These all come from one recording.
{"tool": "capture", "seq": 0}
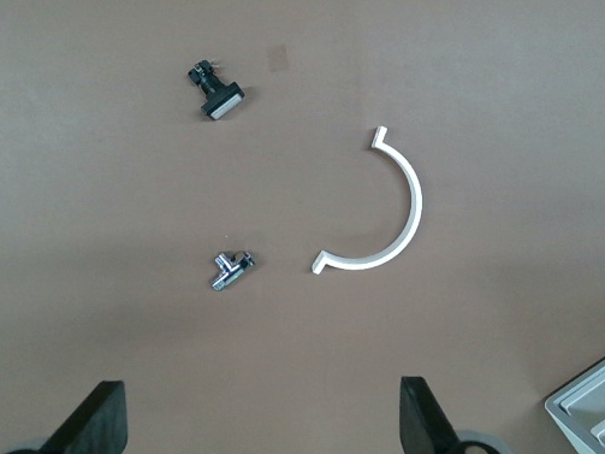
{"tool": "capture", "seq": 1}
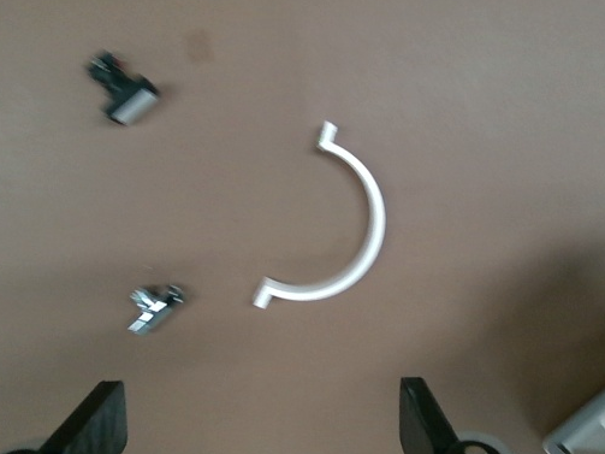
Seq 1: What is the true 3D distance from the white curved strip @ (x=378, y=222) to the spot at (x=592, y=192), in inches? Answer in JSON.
{"estimate_in": 9.5}
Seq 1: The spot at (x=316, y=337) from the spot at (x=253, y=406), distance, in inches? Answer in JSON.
{"estimate_in": 3.9}
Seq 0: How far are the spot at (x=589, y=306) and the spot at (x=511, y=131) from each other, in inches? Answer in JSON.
{"estimate_in": 10.0}
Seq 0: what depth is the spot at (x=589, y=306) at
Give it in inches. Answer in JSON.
{"estimate_in": 24.2}
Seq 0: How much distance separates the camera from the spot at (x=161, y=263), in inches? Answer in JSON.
{"estimate_in": 22.8}
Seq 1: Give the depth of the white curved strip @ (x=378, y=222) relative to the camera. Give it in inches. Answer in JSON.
{"estimate_in": 18.5}
